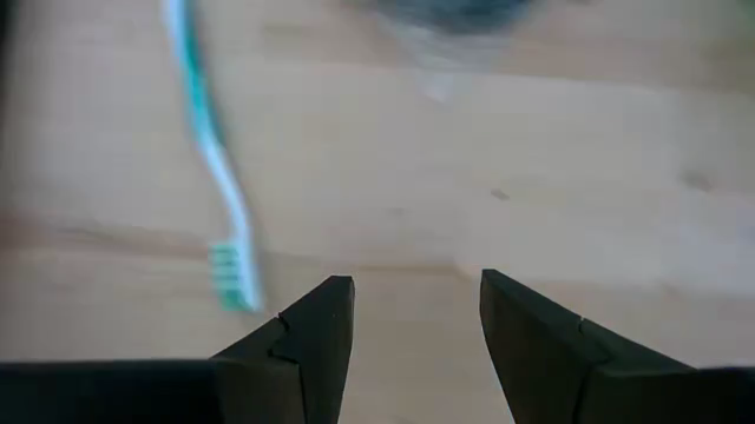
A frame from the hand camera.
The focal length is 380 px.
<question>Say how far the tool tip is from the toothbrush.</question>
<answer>107 mm</answer>
